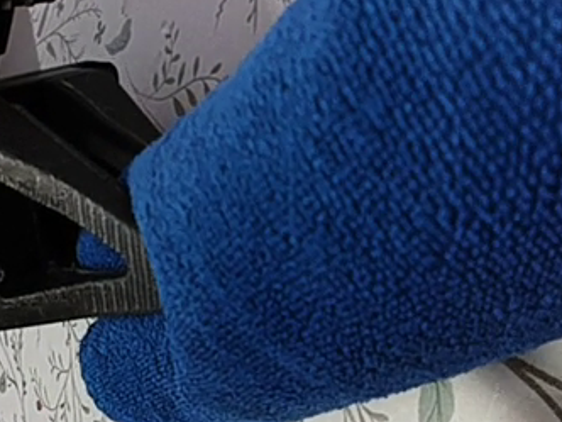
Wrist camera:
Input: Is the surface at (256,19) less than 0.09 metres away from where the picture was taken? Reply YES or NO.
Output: NO.
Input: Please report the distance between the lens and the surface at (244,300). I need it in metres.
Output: 0.082 metres.
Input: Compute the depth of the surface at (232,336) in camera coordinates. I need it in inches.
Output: 3.4 inches.
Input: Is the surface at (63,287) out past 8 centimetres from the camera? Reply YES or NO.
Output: YES.
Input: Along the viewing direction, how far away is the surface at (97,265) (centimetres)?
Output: 13.4 centimetres.
